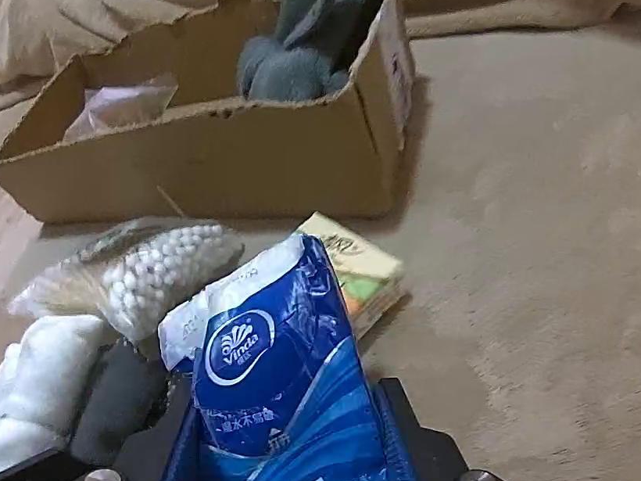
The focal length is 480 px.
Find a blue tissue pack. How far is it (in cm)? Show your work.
Location: (293, 467)
Edges: (199, 416), (368, 388)
Apparent span = √((368 - 199)² + (416 - 388)²) = 171 px
Physical span ≈ 3.8 cm
Depth = focal length × physical span / apparent span = 480 × 3.8 / 171 = 10.7 cm
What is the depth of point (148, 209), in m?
0.25
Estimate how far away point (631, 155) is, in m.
0.18
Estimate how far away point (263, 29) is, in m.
0.27
